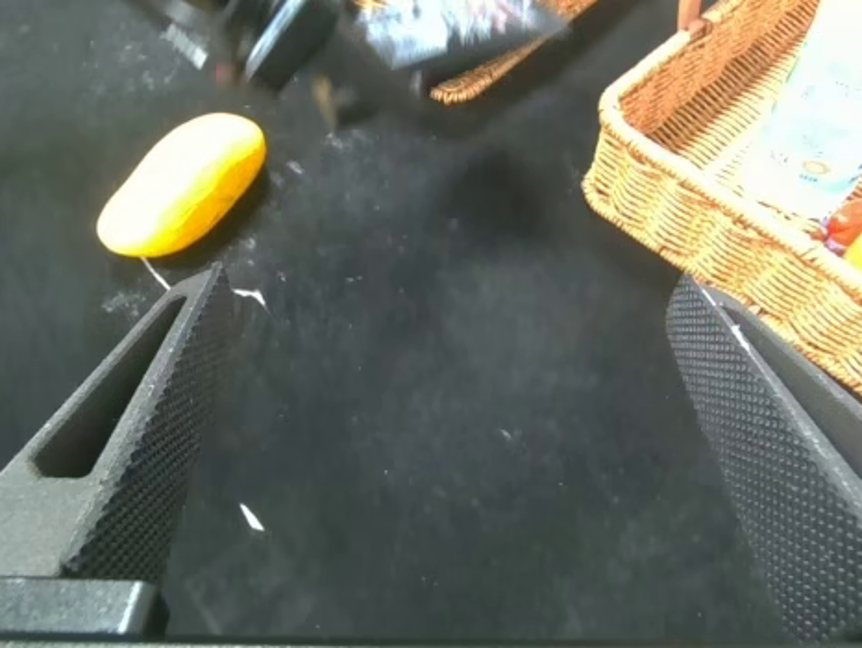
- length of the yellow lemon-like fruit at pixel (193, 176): 0.117 m.
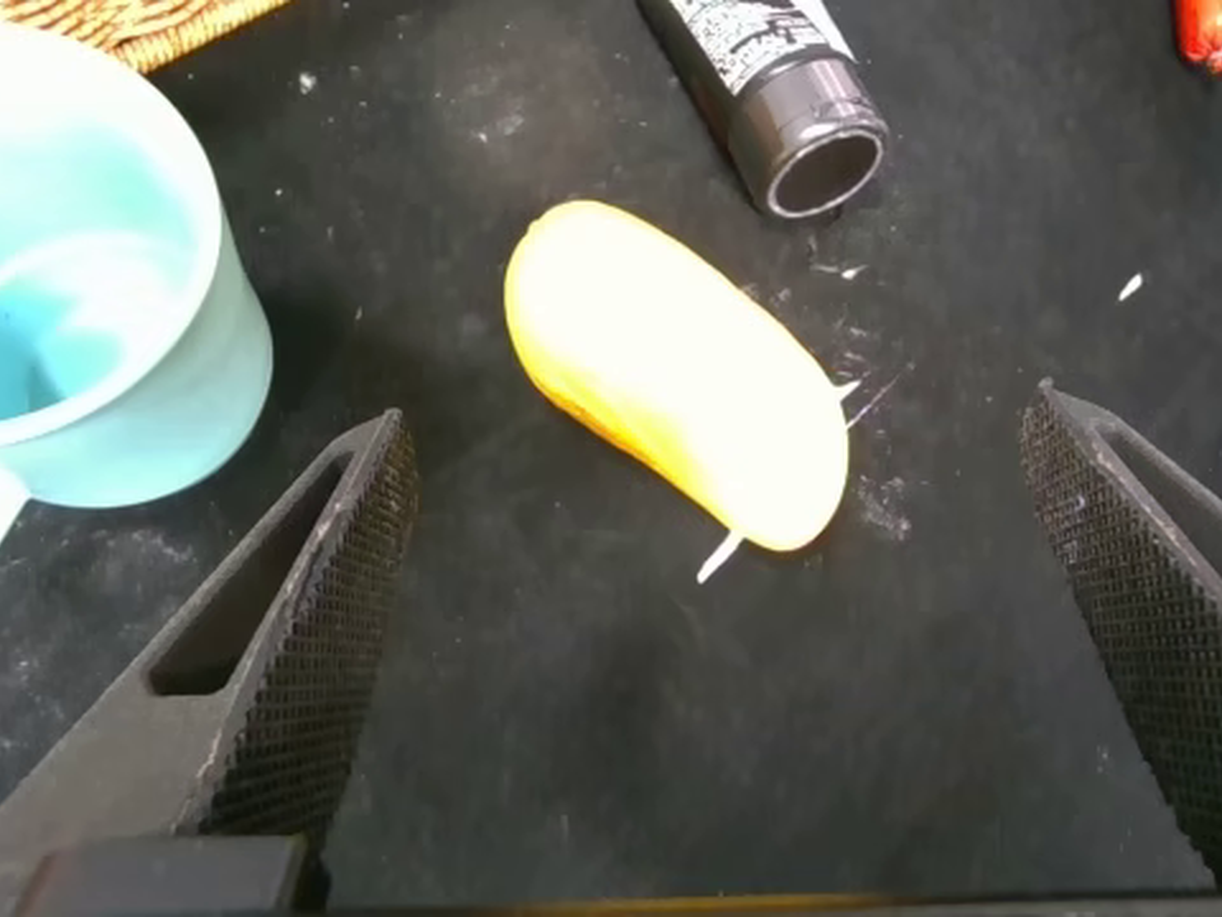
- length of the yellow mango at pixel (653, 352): 0.115 m.
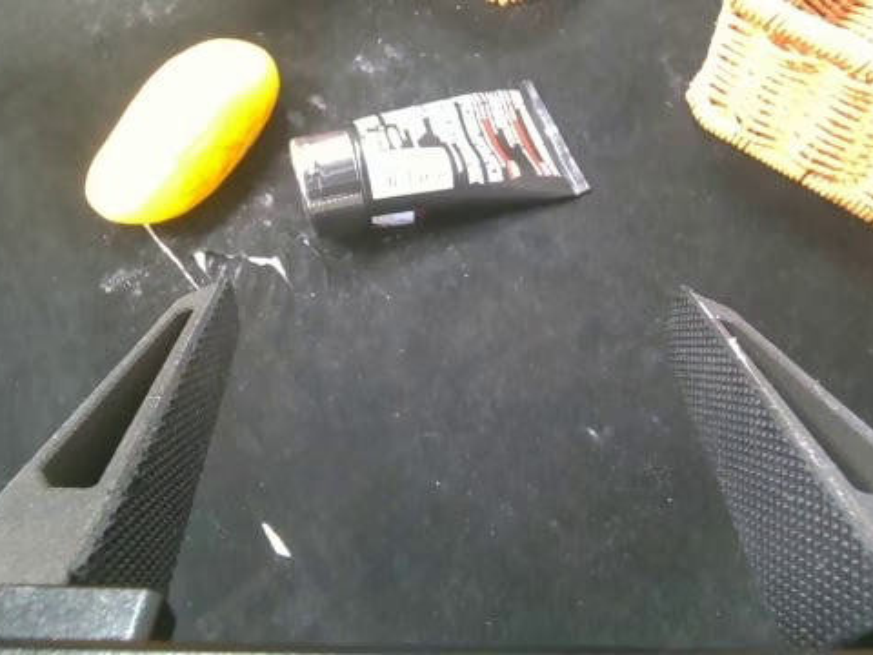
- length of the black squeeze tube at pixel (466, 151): 0.130 m.
